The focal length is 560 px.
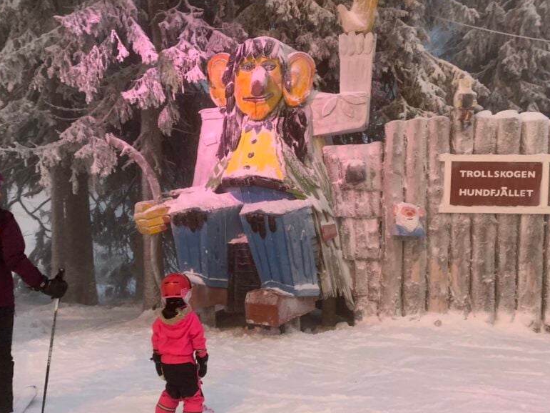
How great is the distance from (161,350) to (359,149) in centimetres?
311

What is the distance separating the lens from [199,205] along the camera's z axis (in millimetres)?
4796

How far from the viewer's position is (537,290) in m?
4.98

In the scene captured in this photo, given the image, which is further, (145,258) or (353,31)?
(145,258)

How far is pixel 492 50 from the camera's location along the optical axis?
10.2m

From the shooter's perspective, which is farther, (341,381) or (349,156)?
(349,156)

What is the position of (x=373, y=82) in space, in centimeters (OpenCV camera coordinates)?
(128, -162, 739)

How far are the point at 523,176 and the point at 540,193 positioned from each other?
7.9 inches

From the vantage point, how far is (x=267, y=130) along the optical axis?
197 inches

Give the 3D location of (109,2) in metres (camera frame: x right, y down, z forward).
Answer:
(-1.83, -2.25, 6.08)

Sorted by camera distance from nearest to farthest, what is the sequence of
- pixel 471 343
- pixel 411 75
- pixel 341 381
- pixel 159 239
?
pixel 341 381 → pixel 471 343 → pixel 159 239 → pixel 411 75

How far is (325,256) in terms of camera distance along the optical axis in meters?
5.04

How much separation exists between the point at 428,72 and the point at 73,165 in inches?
182

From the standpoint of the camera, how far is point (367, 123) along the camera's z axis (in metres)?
5.07

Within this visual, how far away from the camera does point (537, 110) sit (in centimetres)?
928

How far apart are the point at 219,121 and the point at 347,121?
125 cm

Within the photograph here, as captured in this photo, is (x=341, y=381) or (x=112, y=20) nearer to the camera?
(x=341, y=381)

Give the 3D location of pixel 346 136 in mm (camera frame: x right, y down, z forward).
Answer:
(941, -921, 7455)

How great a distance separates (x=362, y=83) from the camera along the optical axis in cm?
512

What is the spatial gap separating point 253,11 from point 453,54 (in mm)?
5547

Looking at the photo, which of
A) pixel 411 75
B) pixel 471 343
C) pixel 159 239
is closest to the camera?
pixel 471 343

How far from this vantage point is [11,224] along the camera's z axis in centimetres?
276

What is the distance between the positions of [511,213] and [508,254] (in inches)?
14.2
